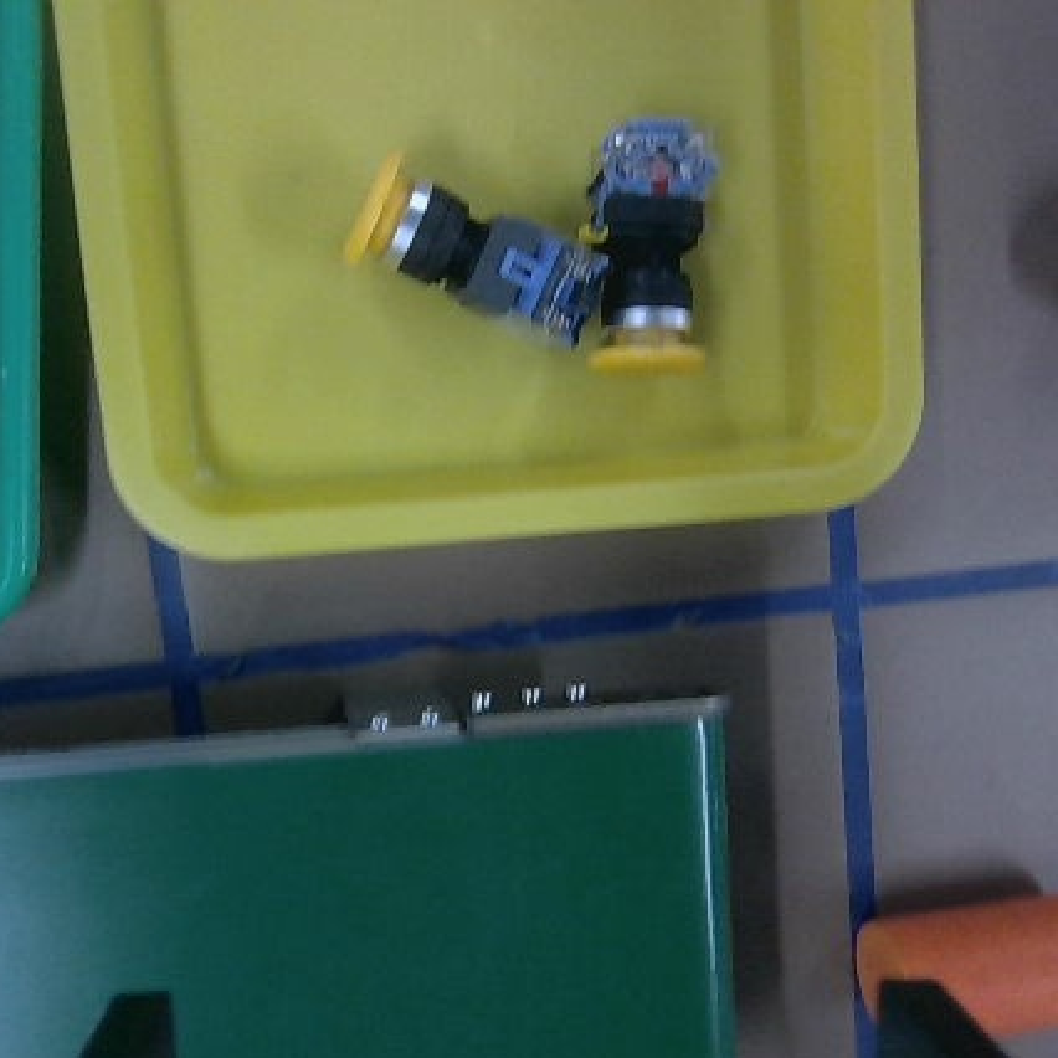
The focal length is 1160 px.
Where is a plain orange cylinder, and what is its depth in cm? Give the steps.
Location: (1036, 962)
Edges: (985, 904), (1005, 1037)
Apparent size = sqrt((1005 - 985)^2 + (1037 - 904)^2) = 134 px
Actual size ≈ 4.7 cm
Depth = focal length * actual size / apparent size = 1160 * 4.7 / 134 = 40.7 cm
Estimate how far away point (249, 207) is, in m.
0.401
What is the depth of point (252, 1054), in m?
0.361
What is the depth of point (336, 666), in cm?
40.7
